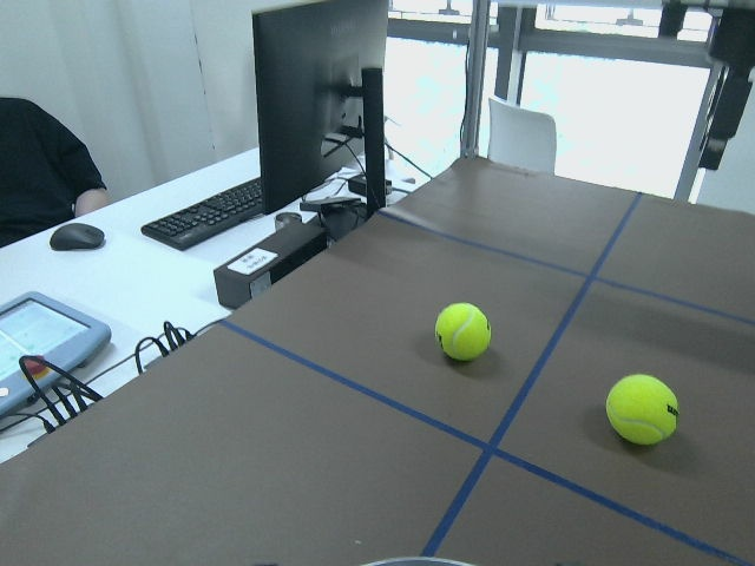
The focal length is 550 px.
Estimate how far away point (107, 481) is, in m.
0.526
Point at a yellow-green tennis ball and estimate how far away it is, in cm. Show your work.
Location: (641, 403)
Edges: (642, 374), (642, 443)
Span in the image = 443 − 374 = 69 px
Real span ≈ 6.9 cm
Depth = focal length × real span / span in the image = 550 × 6.9 / 69 = 55.0 cm
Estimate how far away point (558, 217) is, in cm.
103.9
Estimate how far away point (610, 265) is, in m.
0.886
